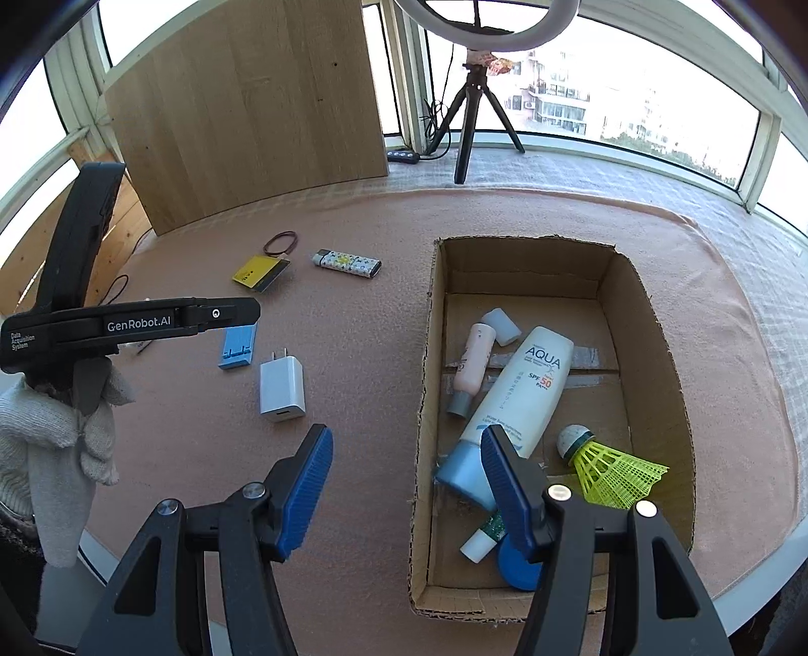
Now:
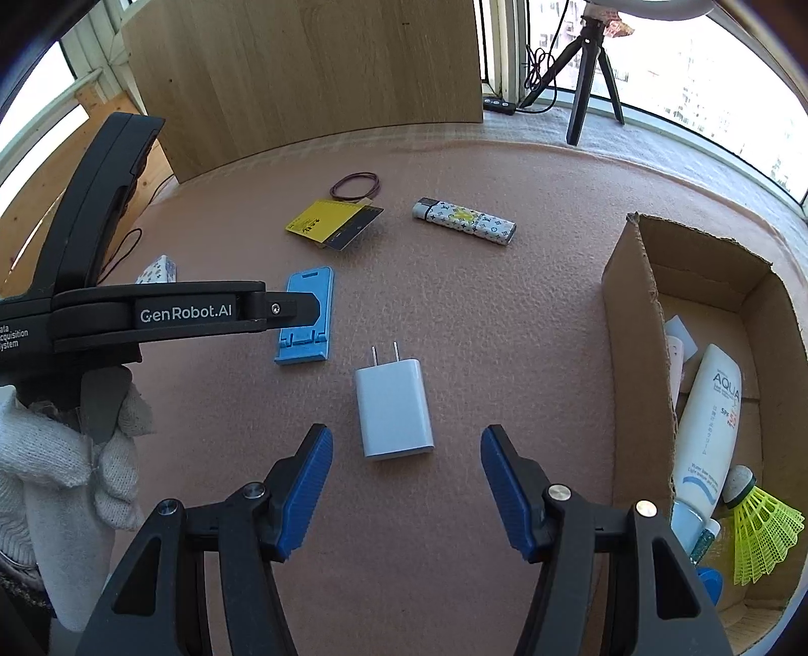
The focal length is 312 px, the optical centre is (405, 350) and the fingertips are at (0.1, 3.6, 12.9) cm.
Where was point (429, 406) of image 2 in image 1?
[304, 387]
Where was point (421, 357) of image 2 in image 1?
[302, 356]
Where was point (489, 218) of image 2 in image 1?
[361, 259]
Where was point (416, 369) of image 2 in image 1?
[293, 362]
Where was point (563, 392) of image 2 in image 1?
[396, 373]
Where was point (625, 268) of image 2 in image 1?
[434, 280]
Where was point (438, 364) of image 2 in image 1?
[313, 361]
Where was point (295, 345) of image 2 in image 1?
[232, 356]
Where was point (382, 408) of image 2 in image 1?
[270, 385]
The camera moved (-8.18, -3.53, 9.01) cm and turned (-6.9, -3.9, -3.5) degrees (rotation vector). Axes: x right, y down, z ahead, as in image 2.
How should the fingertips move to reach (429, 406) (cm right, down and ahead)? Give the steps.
In image 1: (304, 387)
Lens distortion: small
Without the rotation = (304, 387) rotated by (6.9, 3.9, 3.5) degrees = (327, 343)
Disparity in x = 327 - 429 = -102 px
Pixels from centre = 327 - 405 = -78 px
Depth = (focal length * move right - pixels from centre * move ahead) / disparity = (312 * (-8.18) - (-78) * 9.01) / (-102) = (-2552.16 - (-702.78)) / (-102) = -1849.38 / (-102) = 18.1 cm
Right of the camera = (x - centre x) * depth / focal length = (429 - 405) * 18.1 / 312 = 1.4 cm
Down from the camera = (y - centre y) * depth / focal length = (406 - 350) * 18.1 / 312 = 3.2 cm
Offset = (right, down, depth) - fingertips = (1.4, 3.2, 18.1) - (0.1, 3.6, 12.9) = (1.3, -0.4, 5.2) cm
Would the fingertips close on that exact spot? no
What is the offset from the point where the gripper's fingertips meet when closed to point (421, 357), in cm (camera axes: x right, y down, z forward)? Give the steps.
In image 1: (302, 356)
Lens distortion: small
Without the rotation = (302, 356) rotated by (6.9, 3.9, 3.5) degrees = (326, 313)
Disparity in x = 326 - 421 = -95 px
Pixels from centre = 326 - 405 = -79 px
Depth = (focal length * move right - pixels from centre * move ahead) / disparity = (312 * (-8.18) - (-79) * 9.01) / (-95) = (-2552.16 - (-711.79)) / (-95) = -1840.37 / (-95) = 19.4 cm
Right of the camera = (x - centre x) * depth / focal length = (421 - 405) * 19.4 / 312 = 1.0 cm
Down from the camera = (y - centre y) * depth / focal length = (357 - 350) * 19.4 / 312 = 0.4 cm
Offset = (right, down, depth) - fingertips = (1.0, 0.4, 19.4) - (0.1, 3.6, 12.9) = (0.9, -3.2, 6.5) cm
Would the fingertips close on that exact spot? no
